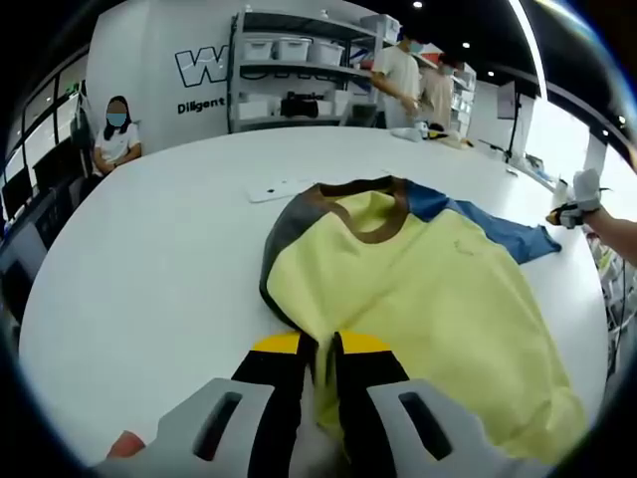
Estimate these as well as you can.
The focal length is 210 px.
What distance is the spot at pixel x=483, y=138 from the camera at? Use cm.
Answer:
About 308.1 cm from the camera.
Compute the depth of the spot at pixel x=145, y=248 in camera coordinates. Use cm.
Answer:
Around 17.1 cm.
How far away from the viewer does the spot at pixel x=213, y=78 sit? Use cm.
Answer:
About 150.8 cm from the camera.
how far the spot at pixel x=483, y=138 from the spot at pixel x=213, y=78
Use cm.
Answer:
I get 476.7 cm.
Quick check: how far is the spot at pixel x=299, y=212 from the spot at pixel x=388, y=122? Use cm.
Answer:
approx 117.0 cm
Please compare the spot at pixel x=329, y=126 and the spot at pixel x=476, y=211 and say which is nearer to the camera.
Answer:
Going with the spot at pixel x=476, y=211.
